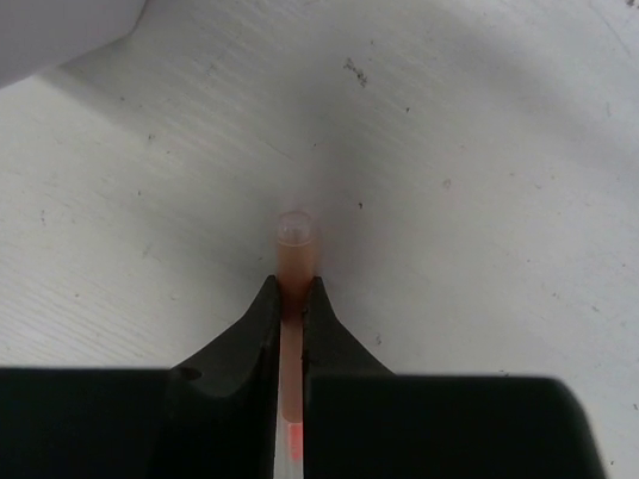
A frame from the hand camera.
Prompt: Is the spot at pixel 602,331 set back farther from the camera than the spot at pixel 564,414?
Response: yep

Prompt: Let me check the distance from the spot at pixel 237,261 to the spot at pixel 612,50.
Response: Looks like 115 millimetres.

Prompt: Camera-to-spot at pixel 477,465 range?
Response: 31 millimetres from the camera.

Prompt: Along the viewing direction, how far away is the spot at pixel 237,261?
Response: Estimated at 147 millimetres.

